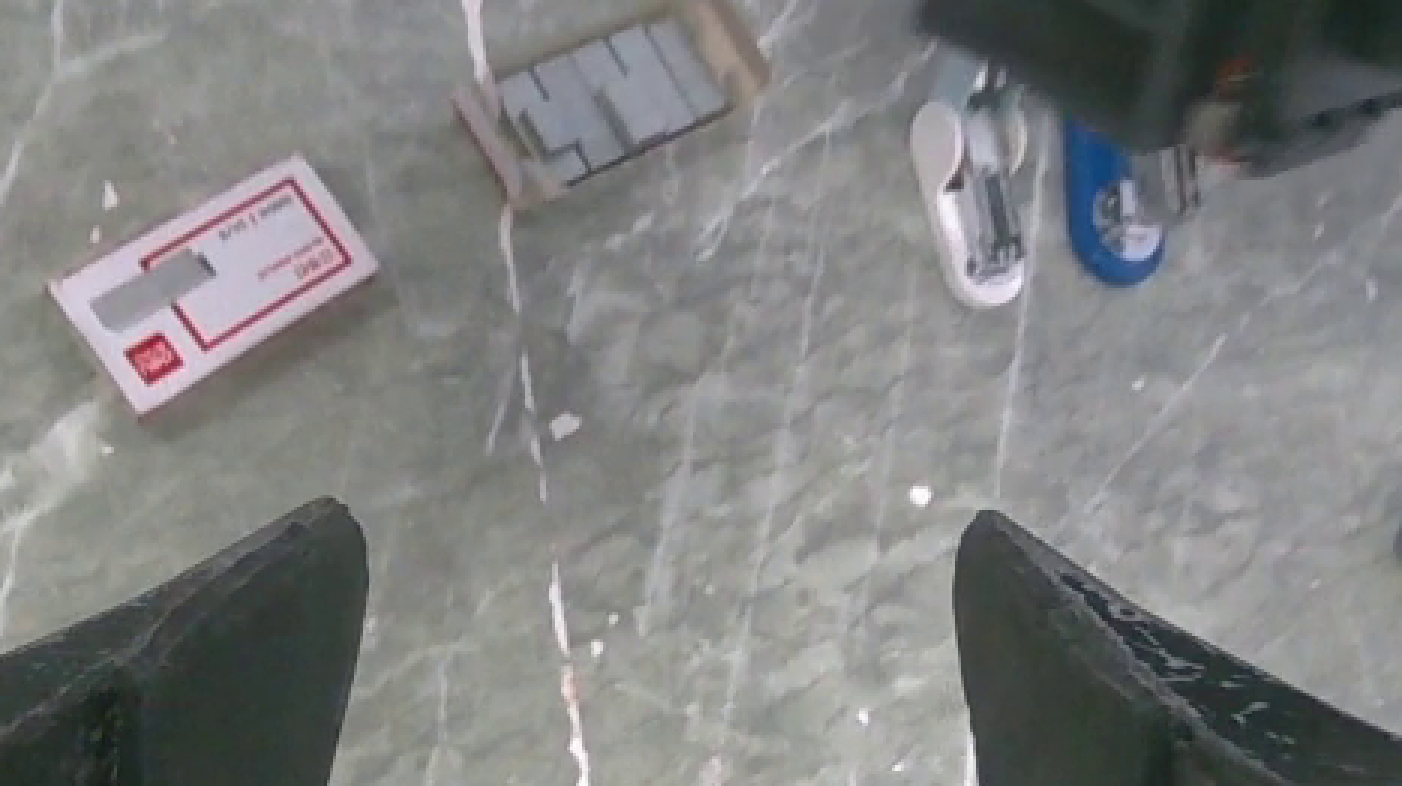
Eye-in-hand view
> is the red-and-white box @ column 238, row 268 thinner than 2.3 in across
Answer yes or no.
yes
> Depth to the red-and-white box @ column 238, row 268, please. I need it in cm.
31.5
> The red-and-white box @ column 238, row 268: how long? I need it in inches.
2.6
